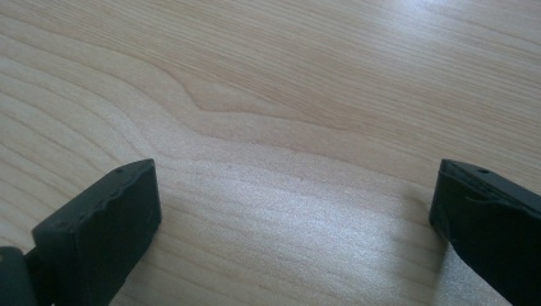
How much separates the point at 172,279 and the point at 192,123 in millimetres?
59

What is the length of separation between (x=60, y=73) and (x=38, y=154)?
0.042 metres

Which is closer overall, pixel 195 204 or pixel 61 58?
pixel 195 204

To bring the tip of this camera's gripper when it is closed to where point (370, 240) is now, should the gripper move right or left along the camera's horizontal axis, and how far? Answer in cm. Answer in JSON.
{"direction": "right", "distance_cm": 2.6}

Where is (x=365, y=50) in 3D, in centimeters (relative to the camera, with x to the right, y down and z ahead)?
(4.6, -4.9, 13.2)

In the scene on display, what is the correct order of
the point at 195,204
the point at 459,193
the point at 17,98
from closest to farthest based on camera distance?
the point at 459,193 < the point at 195,204 < the point at 17,98

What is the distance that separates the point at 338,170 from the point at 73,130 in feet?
0.354

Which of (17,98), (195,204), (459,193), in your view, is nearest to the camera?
(459,193)

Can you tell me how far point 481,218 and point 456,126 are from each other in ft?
0.195

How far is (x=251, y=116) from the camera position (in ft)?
0.378

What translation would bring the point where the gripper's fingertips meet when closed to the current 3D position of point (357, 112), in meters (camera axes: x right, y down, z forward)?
(0.028, -0.023, 0.004)

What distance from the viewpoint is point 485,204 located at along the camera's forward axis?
6.5cm

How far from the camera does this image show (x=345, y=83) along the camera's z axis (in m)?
0.123

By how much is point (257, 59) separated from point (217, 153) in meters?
0.051

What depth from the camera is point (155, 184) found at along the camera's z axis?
3.17 inches

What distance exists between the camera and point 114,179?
70 millimetres

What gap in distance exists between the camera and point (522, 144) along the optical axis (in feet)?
0.360

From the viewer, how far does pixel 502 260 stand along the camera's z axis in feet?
0.209

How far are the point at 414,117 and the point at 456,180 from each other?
49mm

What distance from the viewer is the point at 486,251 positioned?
0.067 metres

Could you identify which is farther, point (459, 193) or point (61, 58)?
point (61, 58)

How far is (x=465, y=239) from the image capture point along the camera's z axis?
0.238 ft

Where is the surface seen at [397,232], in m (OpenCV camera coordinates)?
(0.044, 0.028, 0.096)

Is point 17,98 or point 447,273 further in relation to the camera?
point 17,98

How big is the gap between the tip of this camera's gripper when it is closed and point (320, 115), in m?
0.026

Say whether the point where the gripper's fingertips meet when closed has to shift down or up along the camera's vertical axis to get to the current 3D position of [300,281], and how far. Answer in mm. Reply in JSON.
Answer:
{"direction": "down", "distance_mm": 35}

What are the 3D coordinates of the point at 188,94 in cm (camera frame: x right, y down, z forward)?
(-3.6, -2.5, 12.0)
